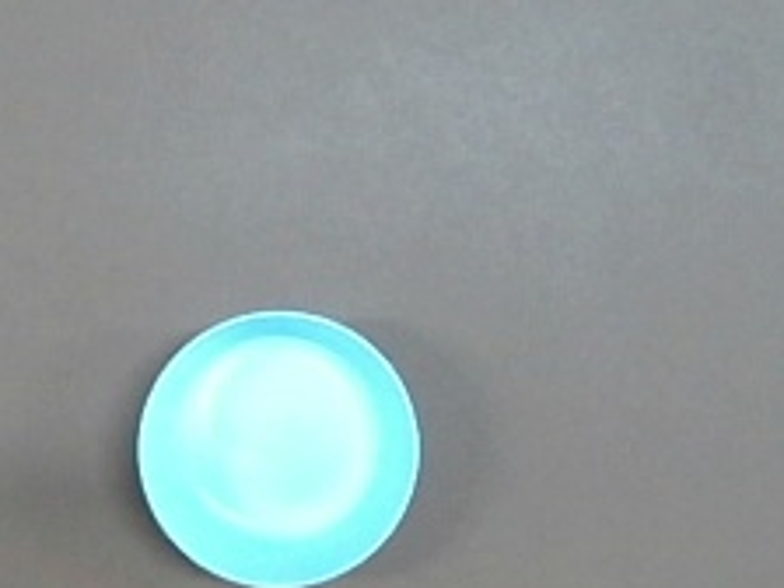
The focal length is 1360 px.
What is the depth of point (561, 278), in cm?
59.9
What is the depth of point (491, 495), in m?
0.617
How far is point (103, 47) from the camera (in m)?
0.582
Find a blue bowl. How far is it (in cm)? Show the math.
Location: (274, 449)
Edge pixels: (134, 451), (421, 451)
Size in pixels = 421 - 134 = 287 px
Actual size ≈ 12.3 cm
Distance = focal length × actual size / size in pixels = 1360 × 12.3 / 287 = 58.3 cm
